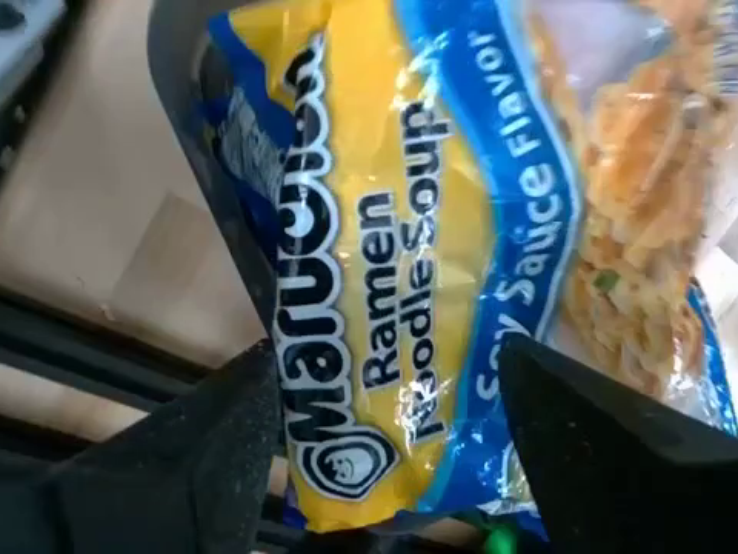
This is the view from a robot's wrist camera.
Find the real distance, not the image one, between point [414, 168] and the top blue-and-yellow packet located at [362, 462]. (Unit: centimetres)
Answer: roughly 5.9cm
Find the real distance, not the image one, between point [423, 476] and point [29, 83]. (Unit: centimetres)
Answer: roughly 16.6cm
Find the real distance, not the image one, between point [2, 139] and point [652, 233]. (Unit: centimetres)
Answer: roughly 19.8cm
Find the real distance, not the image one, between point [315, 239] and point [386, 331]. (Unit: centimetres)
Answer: roughly 2.3cm
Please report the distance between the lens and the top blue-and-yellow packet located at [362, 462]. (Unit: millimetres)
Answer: roughly 101mm
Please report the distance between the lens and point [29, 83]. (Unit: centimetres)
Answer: roughly 15.4cm
